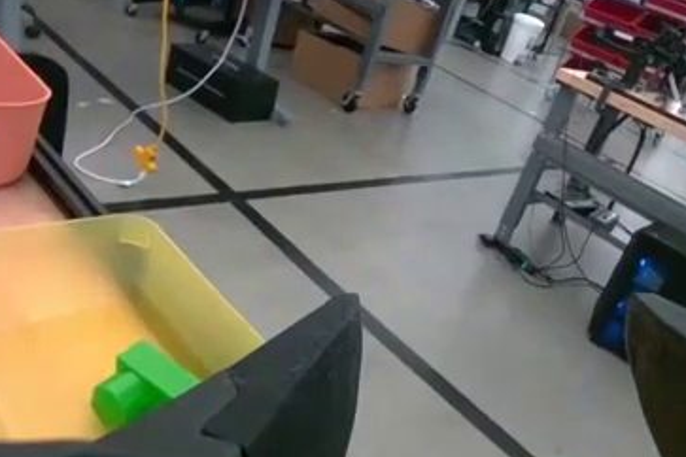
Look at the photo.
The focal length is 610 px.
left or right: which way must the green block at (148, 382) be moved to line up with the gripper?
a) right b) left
a
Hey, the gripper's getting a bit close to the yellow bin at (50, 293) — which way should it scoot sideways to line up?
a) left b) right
a
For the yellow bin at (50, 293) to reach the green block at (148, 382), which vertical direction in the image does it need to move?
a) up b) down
b
